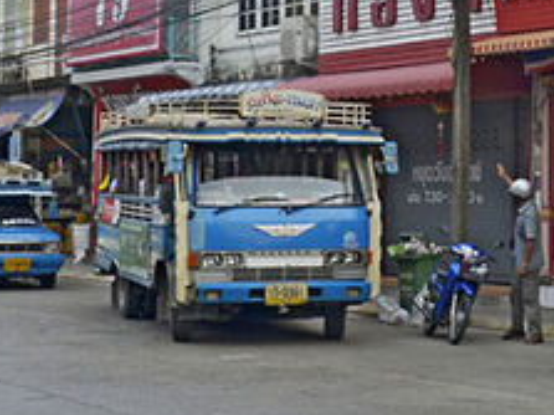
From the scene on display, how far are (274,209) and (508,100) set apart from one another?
828 cm

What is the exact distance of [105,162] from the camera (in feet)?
70.1

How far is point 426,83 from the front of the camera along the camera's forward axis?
77.0 feet

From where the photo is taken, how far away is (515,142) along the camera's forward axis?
2341 cm

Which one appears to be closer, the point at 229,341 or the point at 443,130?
the point at 229,341

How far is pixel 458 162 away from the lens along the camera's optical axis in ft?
63.2

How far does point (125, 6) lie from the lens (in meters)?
32.5

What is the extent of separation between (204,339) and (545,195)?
24.0 feet

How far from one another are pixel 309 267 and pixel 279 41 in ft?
44.6

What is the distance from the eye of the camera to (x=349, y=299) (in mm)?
16434

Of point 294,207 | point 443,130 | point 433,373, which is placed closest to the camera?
point 433,373

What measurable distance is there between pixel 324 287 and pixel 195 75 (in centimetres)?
1569

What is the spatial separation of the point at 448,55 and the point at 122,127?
6.33 metres

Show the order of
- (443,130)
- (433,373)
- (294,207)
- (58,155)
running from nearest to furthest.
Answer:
(433,373), (294,207), (443,130), (58,155)

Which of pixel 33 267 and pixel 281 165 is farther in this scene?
pixel 33 267

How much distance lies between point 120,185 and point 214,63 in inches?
447

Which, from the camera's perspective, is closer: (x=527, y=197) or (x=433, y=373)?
(x=433, y=373)

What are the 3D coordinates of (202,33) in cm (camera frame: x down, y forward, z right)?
(-358, 3156, -151)

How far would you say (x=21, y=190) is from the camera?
2757 centimetres

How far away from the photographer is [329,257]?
16.3 meters

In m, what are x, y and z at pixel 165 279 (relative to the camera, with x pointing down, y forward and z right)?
(0.83, 17.82, -1.27)

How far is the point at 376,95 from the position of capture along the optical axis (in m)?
24.4

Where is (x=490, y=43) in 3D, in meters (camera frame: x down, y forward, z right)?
(-2.40, 21.89, 3.10)
